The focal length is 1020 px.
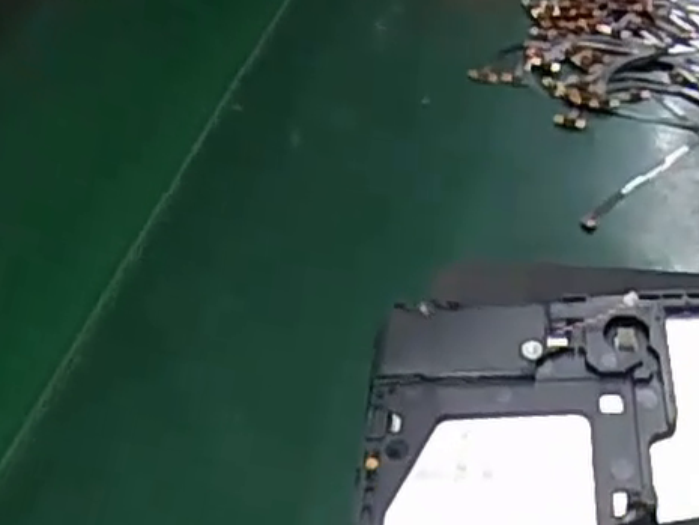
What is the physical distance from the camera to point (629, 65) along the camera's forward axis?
0.36m

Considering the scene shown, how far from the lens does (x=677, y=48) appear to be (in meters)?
0.36

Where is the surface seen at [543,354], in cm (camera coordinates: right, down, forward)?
(4.4, 2.1, 23.5)

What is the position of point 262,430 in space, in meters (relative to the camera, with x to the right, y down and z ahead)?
(-0.021, 0.042, 0.281)

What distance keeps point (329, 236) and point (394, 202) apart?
0.078ft

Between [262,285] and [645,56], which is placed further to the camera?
[645,56]

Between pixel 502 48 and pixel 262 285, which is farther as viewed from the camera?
pixel 502 48

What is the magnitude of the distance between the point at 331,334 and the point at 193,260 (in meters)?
0.05

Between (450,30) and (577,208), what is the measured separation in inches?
5.07

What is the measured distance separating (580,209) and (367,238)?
6.8cm

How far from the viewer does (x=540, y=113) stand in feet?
1.14

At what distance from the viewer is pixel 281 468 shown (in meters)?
0.27

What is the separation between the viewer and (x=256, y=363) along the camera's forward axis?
29.9 centimetres

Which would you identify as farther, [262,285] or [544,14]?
[544,14]

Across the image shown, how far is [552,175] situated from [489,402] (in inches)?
4.66

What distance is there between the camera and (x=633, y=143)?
32.9 centimetres

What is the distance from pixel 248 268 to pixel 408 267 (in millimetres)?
48

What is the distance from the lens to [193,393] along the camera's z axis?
290 millimetres

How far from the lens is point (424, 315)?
0.25 meters

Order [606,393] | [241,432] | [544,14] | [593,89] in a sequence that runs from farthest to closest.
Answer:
[544,14]
[593,89]
[241,432]
[606,393]

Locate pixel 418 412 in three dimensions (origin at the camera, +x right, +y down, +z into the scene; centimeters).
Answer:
(1.6, 3.3, 23.3)

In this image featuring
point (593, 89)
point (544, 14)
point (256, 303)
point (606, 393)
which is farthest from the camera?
point (544, 14)

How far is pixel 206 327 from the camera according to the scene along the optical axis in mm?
308
